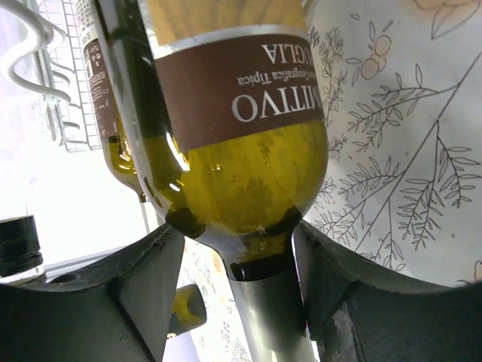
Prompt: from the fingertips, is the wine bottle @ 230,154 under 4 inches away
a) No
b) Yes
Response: b

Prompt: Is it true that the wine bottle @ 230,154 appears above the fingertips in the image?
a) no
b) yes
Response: b

